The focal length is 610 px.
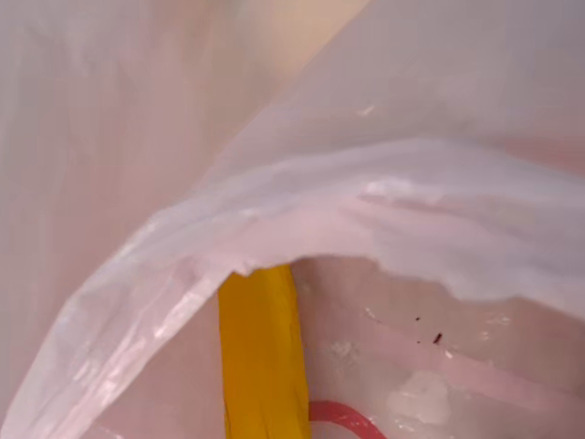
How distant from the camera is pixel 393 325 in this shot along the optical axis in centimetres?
21.3

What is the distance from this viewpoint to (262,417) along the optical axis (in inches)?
6.60

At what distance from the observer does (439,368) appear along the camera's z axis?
208 millimetres

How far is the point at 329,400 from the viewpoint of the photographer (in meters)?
0.210

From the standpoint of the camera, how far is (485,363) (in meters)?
0.206

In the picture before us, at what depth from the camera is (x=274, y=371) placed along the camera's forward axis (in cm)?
17.4
